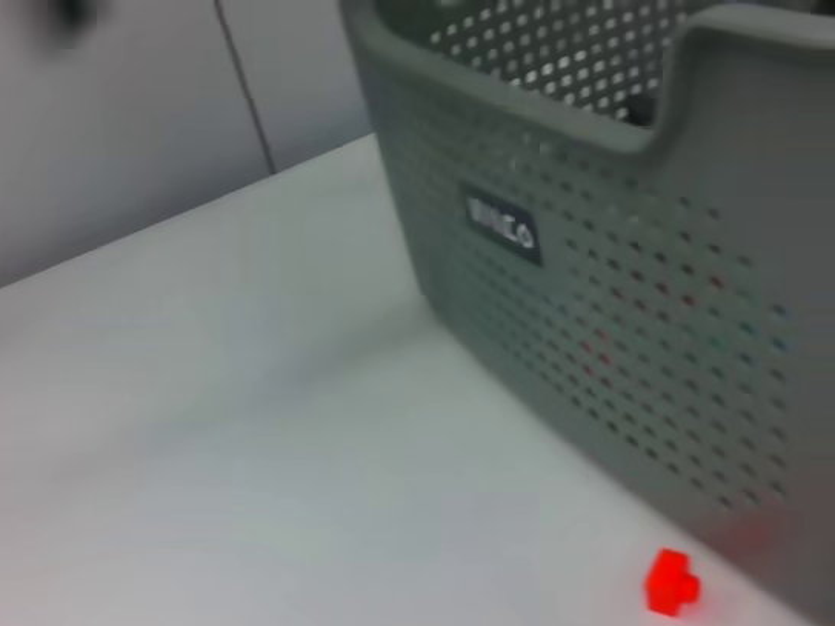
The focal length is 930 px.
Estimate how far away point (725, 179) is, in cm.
21.8
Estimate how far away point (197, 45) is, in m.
0.660
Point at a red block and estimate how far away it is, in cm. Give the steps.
Position in the image: (671, 585)
Opposite edges: (672, 549), (672, 616)
Apparent size = 616 − 549 = 67 px
Physical size ≈ 2.1 cm
Distance = focal length × physical size ÷ apparent size = 930 × 2.1 ÷ 67 = 29.1 cm
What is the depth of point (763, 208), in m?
0.213
